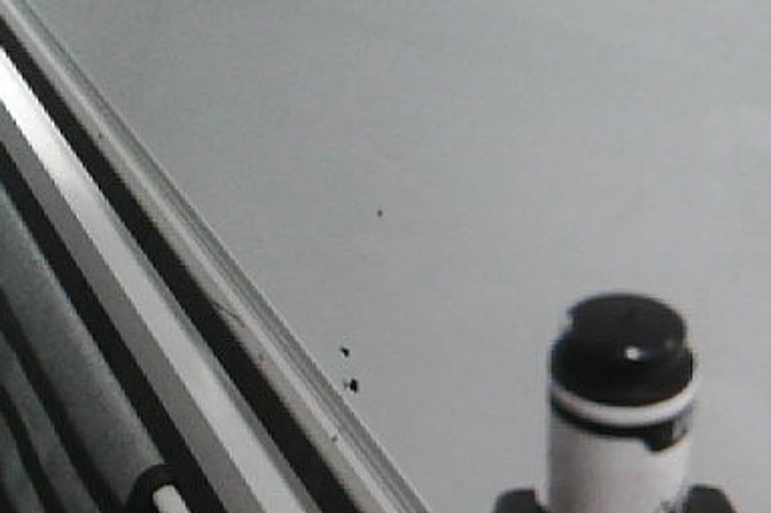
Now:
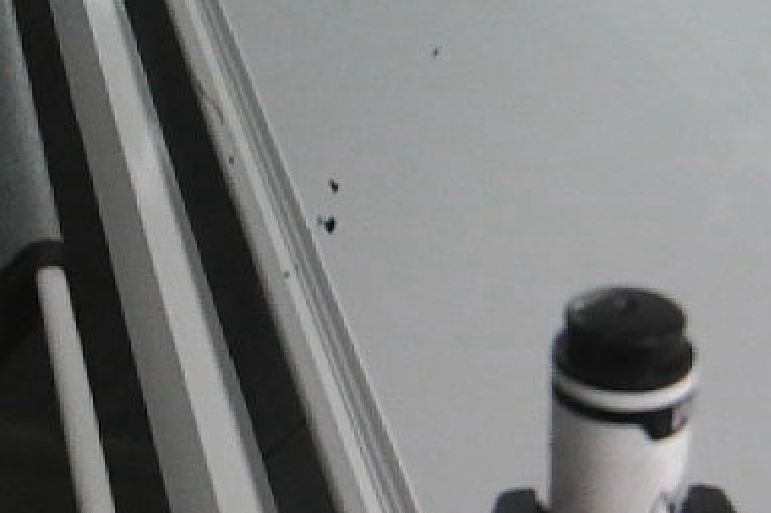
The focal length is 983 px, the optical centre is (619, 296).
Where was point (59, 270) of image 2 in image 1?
[170, 488]
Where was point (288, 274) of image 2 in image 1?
[336, 438]
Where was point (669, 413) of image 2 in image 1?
moved
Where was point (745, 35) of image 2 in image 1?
[603, 121]
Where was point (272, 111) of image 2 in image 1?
[277, 303]
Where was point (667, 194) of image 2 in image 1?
[591, 276]
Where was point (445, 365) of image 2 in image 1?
[477, 474]
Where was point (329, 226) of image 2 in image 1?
[352, 386]
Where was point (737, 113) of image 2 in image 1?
[620, 190]
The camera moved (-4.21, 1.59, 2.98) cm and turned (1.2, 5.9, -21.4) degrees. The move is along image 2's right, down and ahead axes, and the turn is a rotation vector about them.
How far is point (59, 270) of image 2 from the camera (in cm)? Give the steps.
Same point in image 1: (170, 488)
Lens distortion: small
With the camera's turn undone = (170, 488) rotated by (-1.2, -5.9, 21.4) degrees = (-5, 313)
Disparity in x = -5 − 59 = -64 px
Pixels from centre = -5 − 619 = -624 px
Depth = (focal length × move right − pixels from centre × move ahead) ÷ disparity = (983 × (-4.21) − (-624) × 2.98) ÷ (-64) = (-4138.43 − (-1859.52)) ÷ (-64) = -2278.91 ÷ (-64) = 35.6 cm
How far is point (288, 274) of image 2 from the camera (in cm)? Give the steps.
Same point in image 1: (336, 438)
Lens distortion: small
With the camera's turn undone = (336, 438) rotated by (-1.2, -5.9, 21.4) degrees = (186, 327)
Disparity in x = 186 − 288 = -102 px
Pixels from centre = 186 − 619 = -433 px
Depth = (focal length × move right − pixels from centre × move ahead) ÷ disparity = (983 × (-4.21) − (-433) × 2.98) ÷ (-102) = (-4138.43 − (-1290.34)) ÷ (-102) = -2848.09 ÷ (-102) = 27.9 cm
